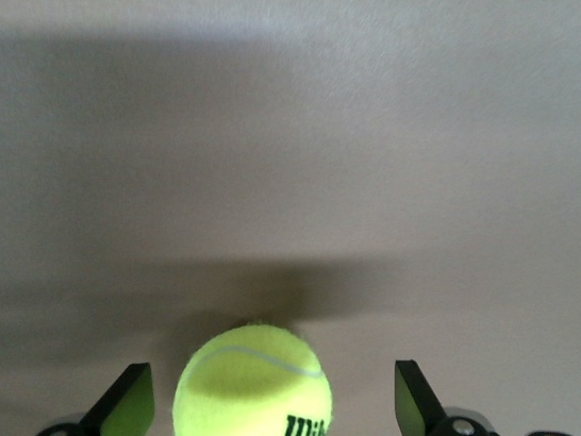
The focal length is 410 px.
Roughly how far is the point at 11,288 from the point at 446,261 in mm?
201

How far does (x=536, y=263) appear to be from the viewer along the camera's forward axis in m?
0.21

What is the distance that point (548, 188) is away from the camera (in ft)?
0.65

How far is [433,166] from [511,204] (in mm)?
48

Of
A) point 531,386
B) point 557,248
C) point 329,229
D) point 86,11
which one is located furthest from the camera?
point 531,386

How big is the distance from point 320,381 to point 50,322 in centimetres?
12.4

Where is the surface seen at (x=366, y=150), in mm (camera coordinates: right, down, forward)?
(33, -30, 180)

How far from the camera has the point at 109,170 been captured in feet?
0.55

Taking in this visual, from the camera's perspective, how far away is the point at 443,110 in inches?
7.00

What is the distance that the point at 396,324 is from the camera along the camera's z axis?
214 mm

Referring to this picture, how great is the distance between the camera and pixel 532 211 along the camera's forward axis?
0.20m

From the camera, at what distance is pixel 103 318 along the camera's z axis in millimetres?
190

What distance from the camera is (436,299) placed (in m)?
0.21

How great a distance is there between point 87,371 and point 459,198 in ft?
0.64

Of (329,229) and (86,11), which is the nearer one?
(86,11)

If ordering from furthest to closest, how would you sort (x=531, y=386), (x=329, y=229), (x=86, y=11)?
(x=531, y=386) > (x=329, y=229) > (x=86, y=11)

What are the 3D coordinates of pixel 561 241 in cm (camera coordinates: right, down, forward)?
(14.2, 1.3, 21.1)

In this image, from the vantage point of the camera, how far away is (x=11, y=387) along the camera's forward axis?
0.20 meters

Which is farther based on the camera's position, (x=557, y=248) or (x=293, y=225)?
(x=557, y=248)

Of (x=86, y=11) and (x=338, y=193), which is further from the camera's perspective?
(x=338, y=193)

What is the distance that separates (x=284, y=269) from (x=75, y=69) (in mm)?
118

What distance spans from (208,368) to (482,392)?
0.564 ft

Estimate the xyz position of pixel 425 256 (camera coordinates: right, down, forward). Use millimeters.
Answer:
(67, 19, 202)
